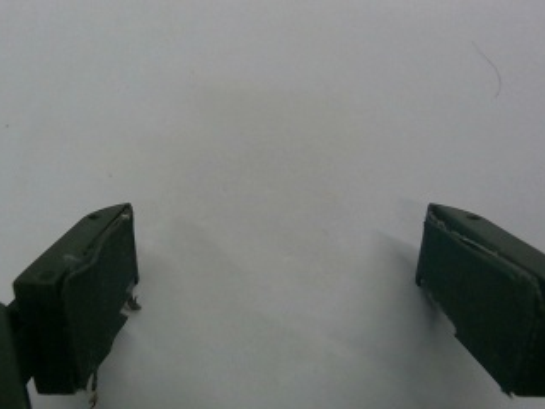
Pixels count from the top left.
(1) Quick sanity check: the surface at (252, 363) more than 200 millimetres out from the camera?
Solution: no
(2) Range to the surface at (21, 38)? No need to be exact. Write numbers in words.
Solution: one hundred fifty-two millimetres
(3) Is the surface at (360, 264) less than 200 millimetres out from the lens?
Solution: yes
(4) Depth estimate for the surface at (188, 225), please. No need to be exact. Write numbers in words.
Solution: one hundred nineteen millimetres
